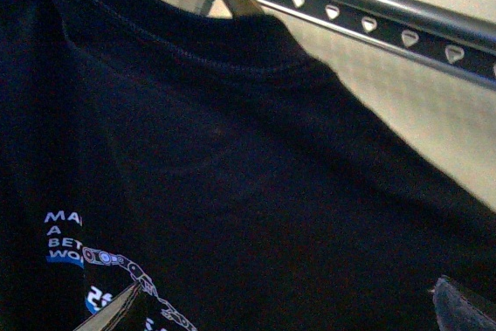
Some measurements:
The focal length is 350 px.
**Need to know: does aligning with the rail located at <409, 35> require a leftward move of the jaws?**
nope

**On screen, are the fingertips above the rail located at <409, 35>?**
nope

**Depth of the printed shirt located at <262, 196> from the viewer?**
6.6 inches

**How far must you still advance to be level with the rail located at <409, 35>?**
13.9 inches

